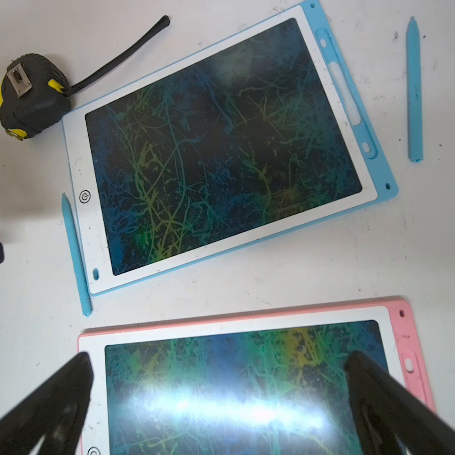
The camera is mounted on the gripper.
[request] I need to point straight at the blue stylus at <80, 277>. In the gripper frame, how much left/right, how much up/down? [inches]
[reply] left 5.2 inches, down 2.6 inches
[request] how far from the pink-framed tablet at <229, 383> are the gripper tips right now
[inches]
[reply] 5.1 inches
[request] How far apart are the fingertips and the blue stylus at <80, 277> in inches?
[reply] 7.9 inches
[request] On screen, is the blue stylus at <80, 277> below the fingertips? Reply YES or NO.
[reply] NO
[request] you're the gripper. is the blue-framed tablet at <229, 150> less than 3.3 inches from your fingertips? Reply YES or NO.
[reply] NO
